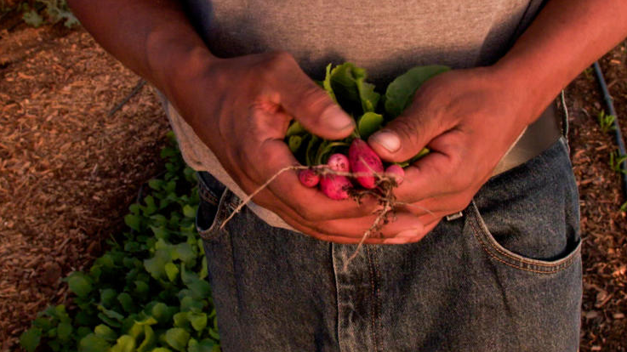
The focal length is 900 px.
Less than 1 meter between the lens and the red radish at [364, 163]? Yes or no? yes
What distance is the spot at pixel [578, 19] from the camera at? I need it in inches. approx. 29.8 inches
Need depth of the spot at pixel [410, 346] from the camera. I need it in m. approx. 0.808 meters
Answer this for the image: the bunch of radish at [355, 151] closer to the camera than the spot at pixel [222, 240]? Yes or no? yes
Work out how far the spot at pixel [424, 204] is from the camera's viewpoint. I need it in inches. approx. 28.3 inches
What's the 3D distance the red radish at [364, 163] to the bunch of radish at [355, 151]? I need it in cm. approx. 1.9 centimeters
